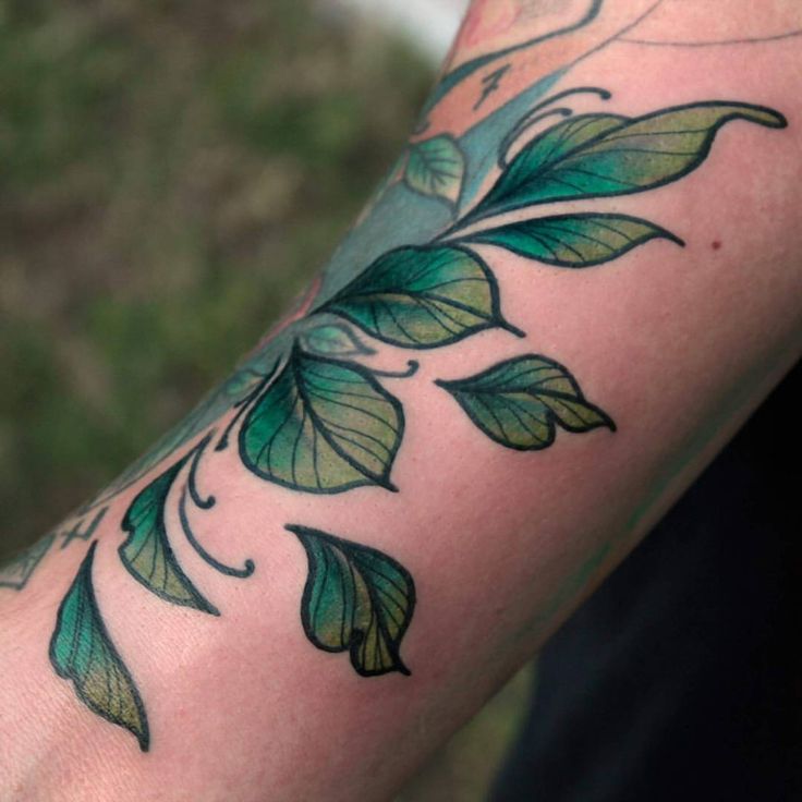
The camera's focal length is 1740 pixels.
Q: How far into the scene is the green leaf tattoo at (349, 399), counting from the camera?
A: 12.9 inches
